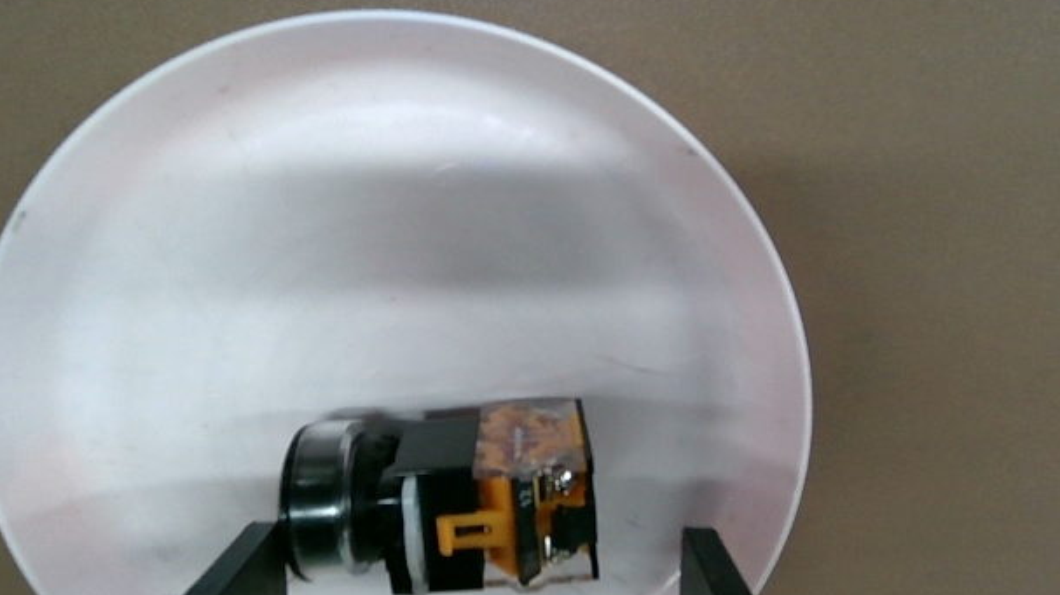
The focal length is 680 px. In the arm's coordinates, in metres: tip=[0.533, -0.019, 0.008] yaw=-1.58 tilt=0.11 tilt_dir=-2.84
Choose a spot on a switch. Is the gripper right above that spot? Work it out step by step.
Switch: pixel (451, 505)
Spot straight below the gripper: (488, 543)
Gap right in the image ≈ -0.007 m
Gap up in the image ≈ 0.023 m
Image right, in the arm's axes = (cos(yaw), sin(yaw)) = (cos(-1.58), sin(-1.58)) = (-0.009, -1.000)
Image up, in the arm's axes = (-sin(yaw), cos(yaw)) = (1.000, -0.009)
Move = gap right × image right + gap up × image up = -0.007 × (-0.009, -1.000) + 0.023 × (1.000, -0.009) = (0.023, 0.007) m
Target = tip + move = (0.533, -0.019) + (0.023, 0.007) = (0.556, -0.012) m
Length of the move = √(0.023² + 0.007²) = 0.024 m
Lined up (within 0.02 m)? 0.024 ≥ 0.02, so no
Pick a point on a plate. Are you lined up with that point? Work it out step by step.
Plate: pixel (390, 191)
Spot straight below the gripper: (488, 543)
Gap right in the image ≈ -0.021 m
Gap up in the image ≈ 0.085 m
Image right, in the arm's axes = (cos(yaw), sin(yaw)) = (cos(-1.58), sin(-1.58)) = (-0.009, -1.000)
Image up, in the arm's axes = (-sin(yaw), cos(yaw)) = (1.000, -0.009)
Move = gap right × image right + gap up × image up = -0.021 × (-0.009, -1.000) + 0.085 × (1.000, -0.009) = (0.085, 0.020) m
Target = tip + move = (0.533, -0.019) + (0.085, 0.020) = (0.618, 0.001) m
Length of the move = √(0.085² + 0.020²) = 0.087 m
Lined up (within 0.02 m)? 0.087 ≥ 0.02, so no
